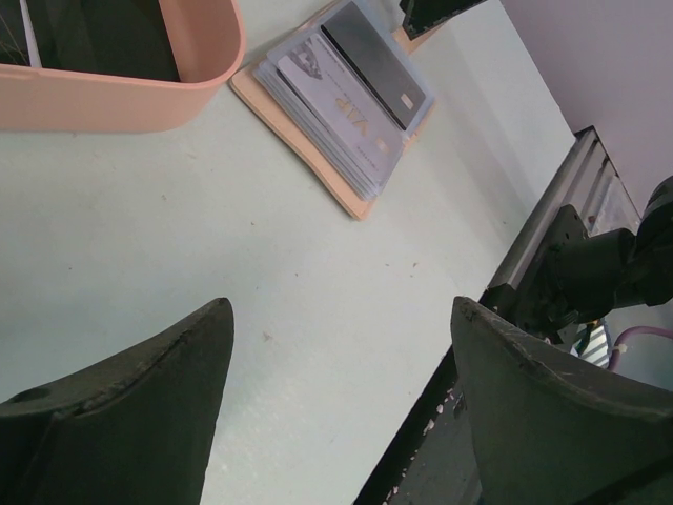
1. Find the distance between the tray at (55, 95) and the camera.
about 147 mm
2. Tell me the distance from the camera to point (77, 217).
about 172 mm
3. Find the distance between point (578, 411) and the camera.
about 67 mm
4. Which is farther away in this picture, point (627, 325) or point (306, 82)?
point (627, 325)
5. Please compute the straight-line distance between point (627, 325) and the tray at (55, 95).
about 538 mm
6. Quick one: depth of point (77, 315)?
about 162 mm
7. what depth is point (20, 55) at
about 163 mm
8. Distance, point (578, 411) to point (77, 217)?
about 174 mm
